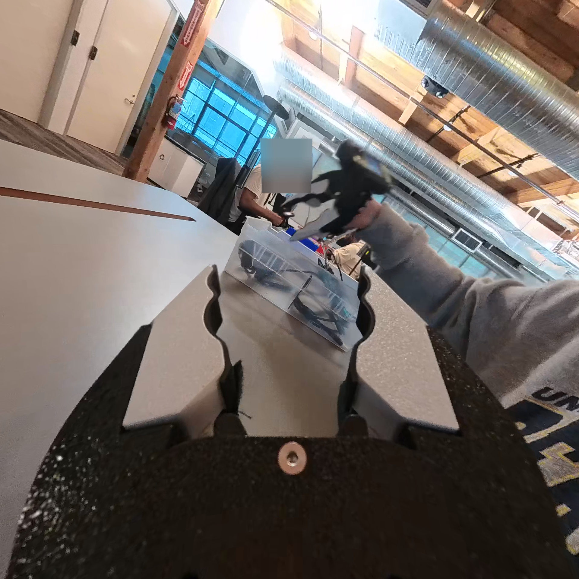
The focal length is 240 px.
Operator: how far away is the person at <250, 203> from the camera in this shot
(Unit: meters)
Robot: About 2.033 m
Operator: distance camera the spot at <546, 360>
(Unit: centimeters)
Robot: About 28.9 cm
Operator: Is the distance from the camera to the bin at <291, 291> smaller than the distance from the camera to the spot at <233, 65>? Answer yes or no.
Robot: Yes
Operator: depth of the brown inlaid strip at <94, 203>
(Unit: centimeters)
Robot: About 35.1 cm
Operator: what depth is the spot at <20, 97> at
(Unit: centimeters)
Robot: About 283.0 cm
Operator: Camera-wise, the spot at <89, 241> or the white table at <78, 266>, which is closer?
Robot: The white table at <78, 266>
